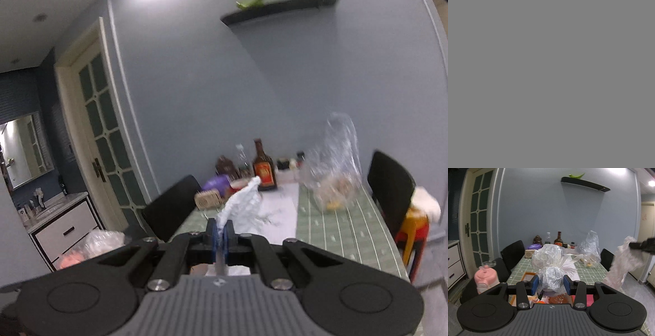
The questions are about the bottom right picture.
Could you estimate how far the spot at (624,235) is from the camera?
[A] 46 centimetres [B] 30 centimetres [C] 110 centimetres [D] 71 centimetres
C
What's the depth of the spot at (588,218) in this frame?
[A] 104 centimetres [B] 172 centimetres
A
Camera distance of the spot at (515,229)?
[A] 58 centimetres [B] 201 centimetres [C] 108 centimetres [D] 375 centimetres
C
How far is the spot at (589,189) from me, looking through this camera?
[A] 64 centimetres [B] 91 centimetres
B
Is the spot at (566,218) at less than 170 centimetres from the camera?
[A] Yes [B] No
A
